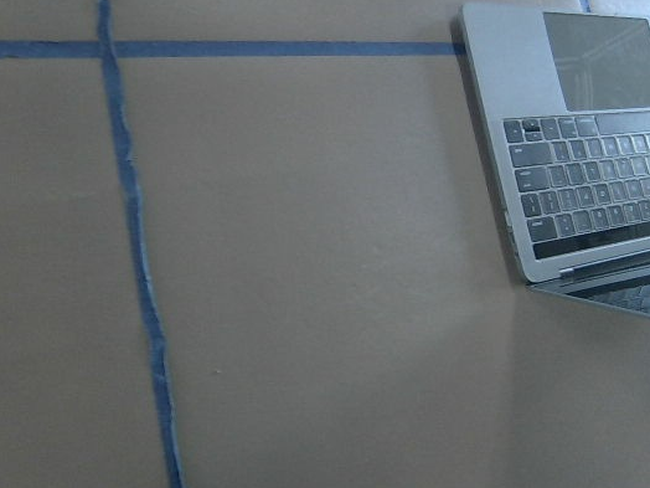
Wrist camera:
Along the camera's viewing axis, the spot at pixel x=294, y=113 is 35.7 cm out.
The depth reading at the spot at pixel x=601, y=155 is 45.4 cm.
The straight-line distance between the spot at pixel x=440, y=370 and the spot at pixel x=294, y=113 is 18.6 cm.
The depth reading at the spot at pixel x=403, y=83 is 39.6 cm.
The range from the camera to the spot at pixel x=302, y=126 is 35.7 cm.
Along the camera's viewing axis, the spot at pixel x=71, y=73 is 30.6 cm out.
